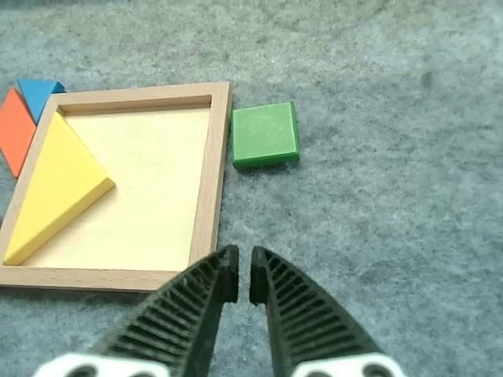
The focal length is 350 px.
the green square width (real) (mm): 34
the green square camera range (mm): 188
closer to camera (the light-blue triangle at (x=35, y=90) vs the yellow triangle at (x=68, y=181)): yellow triangle
